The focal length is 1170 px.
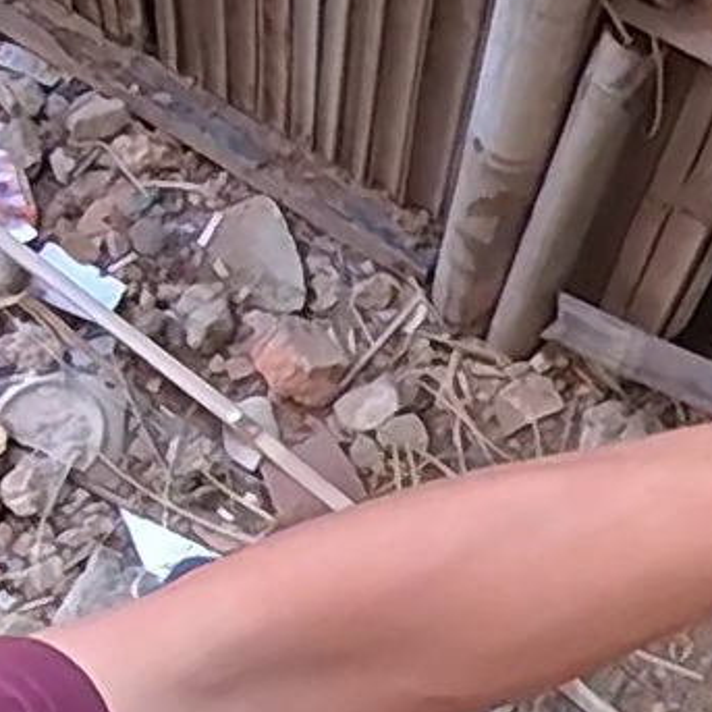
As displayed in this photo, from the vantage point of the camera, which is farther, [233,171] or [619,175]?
[233,171]

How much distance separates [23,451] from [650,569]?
0.89m

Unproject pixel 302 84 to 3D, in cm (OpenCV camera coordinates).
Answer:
(-5.6, -28.2, 122.6)

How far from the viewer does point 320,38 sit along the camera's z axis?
115.4cm

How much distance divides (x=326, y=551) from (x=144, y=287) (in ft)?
3.11

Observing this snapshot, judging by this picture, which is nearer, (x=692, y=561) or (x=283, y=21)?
(x=692, y=561)

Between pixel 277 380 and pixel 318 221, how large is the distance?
0.683 ft

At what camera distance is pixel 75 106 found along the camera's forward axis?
1349 mm

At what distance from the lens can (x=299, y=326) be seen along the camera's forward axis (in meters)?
1.18

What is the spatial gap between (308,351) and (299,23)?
1.069 ft

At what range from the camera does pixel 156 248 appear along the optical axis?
1.28 m

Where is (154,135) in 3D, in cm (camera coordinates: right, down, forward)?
(-22.9, -25.0, 132.9)

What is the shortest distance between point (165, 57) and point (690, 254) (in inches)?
25.46

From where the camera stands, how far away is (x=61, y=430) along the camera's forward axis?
1.14 metres

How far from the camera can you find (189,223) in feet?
4.25

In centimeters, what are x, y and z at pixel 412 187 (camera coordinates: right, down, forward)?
(5.9, -17.8, 125.0)

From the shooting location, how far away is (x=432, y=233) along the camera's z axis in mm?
1217

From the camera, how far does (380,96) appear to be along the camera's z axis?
1177mm

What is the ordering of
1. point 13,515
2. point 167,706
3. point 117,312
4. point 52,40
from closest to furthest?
1. point 167,706
2. point 13,515
3. point 117,312
4. point 52,40

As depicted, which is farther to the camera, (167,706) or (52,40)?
(52,40)

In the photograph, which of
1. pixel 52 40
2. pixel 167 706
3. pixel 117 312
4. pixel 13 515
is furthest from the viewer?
pixel 52 40

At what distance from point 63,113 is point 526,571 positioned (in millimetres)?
1131

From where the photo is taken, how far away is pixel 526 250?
1.09 m
